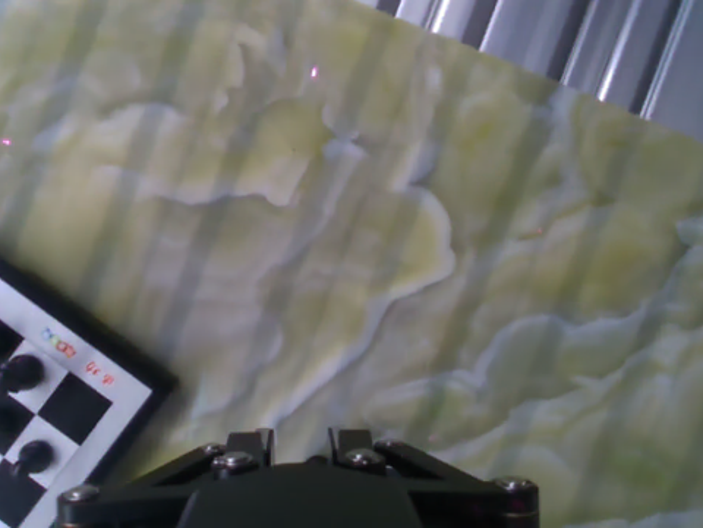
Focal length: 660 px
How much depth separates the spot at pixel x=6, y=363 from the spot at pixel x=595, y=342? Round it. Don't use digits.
Four centimetres.
